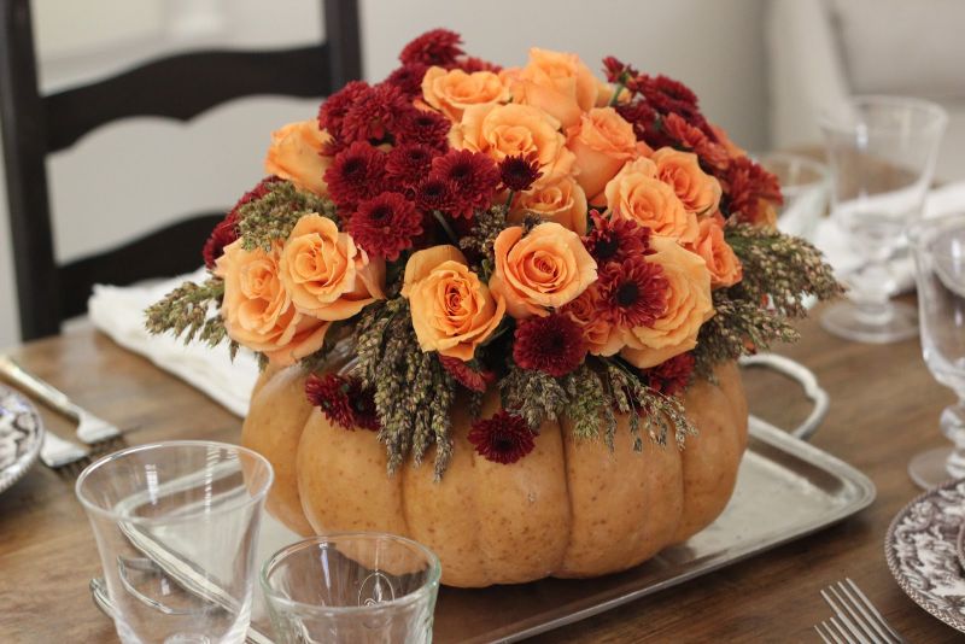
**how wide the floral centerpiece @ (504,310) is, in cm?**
Approximately 35 centimeters.

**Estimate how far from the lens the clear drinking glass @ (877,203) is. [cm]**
Estimated at 146 centimeters.

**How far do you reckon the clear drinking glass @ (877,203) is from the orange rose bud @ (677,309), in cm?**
51 centimeters

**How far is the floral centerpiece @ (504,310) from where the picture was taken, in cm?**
I'd say 98 centimeters.

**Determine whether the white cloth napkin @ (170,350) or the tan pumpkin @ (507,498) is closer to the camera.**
That would be the tan pumpkin.

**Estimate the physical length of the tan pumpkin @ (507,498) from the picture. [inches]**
It's about 9 inches long.

